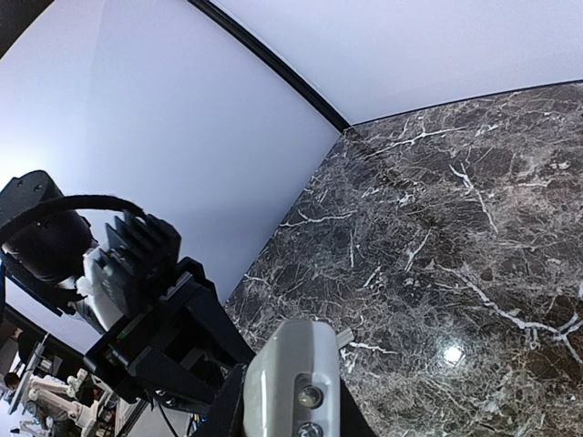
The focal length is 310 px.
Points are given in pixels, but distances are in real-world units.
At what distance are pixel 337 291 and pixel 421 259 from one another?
0.152 m

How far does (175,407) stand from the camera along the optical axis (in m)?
0.171

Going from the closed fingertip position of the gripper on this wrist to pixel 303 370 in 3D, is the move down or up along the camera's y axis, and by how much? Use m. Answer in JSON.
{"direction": "up", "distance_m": 0.020}

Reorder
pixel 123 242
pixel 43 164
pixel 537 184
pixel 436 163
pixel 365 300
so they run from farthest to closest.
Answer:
1. pixel 43 164
2. pixel 436 163
3. pixel 365 300
4. pixel 537 184
5. pixel 123 242

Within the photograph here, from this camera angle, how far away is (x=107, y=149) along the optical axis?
687mm

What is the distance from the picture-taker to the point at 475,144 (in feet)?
1.383

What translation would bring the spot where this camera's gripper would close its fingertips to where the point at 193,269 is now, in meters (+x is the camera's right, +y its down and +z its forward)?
(-0.061, -0.018, 0.110)

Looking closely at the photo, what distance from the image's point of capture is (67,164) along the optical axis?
0.650 metres

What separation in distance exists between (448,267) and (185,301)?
312mm

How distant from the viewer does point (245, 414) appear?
0.065 meters

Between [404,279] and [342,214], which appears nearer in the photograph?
[404,279]

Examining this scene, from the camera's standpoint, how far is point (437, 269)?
0.358 meters

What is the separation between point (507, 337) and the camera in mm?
233

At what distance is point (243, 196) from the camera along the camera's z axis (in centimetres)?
83.3

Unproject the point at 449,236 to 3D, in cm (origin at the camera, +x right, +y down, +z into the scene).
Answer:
(22.0, 2.2, 37.2)

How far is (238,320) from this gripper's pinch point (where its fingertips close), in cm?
63.0

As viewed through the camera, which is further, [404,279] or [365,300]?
[365,300]

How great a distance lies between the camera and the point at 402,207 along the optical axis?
1.594 feet

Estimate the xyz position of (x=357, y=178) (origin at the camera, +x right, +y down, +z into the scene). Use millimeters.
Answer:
(162, -87, 660)

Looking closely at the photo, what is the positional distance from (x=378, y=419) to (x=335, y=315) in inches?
7.35

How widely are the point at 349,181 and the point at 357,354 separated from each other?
405 mm

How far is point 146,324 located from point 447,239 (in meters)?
0.363

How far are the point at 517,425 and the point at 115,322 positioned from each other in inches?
12.74

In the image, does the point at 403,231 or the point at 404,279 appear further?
the point at 403,231

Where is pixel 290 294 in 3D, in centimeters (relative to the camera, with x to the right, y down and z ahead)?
(1.4, 14.5, 59.1)

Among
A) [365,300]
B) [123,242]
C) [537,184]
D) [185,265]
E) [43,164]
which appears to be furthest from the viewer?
[43,164]

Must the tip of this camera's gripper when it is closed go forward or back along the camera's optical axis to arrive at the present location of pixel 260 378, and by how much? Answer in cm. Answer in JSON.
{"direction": "back", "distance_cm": 3.2}
